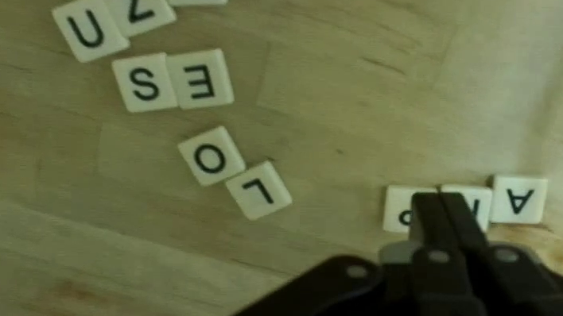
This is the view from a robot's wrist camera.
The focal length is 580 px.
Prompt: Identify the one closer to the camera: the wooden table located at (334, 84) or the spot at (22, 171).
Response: the wooden table located at (334, 84)

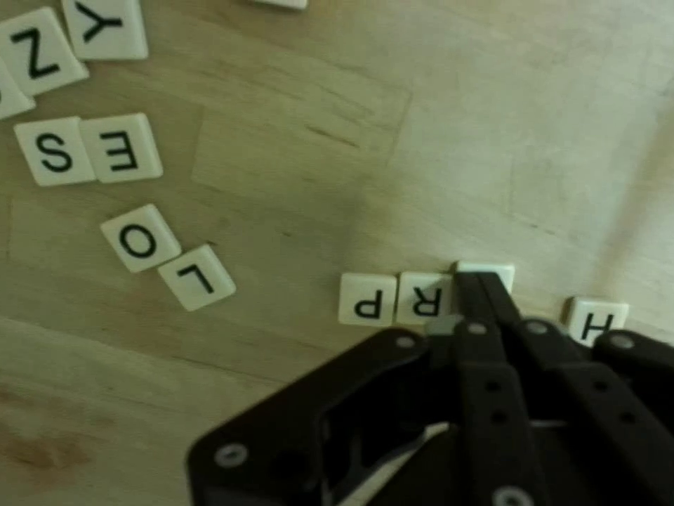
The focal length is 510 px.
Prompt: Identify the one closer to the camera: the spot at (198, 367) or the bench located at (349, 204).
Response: the bench located at (349, 204)

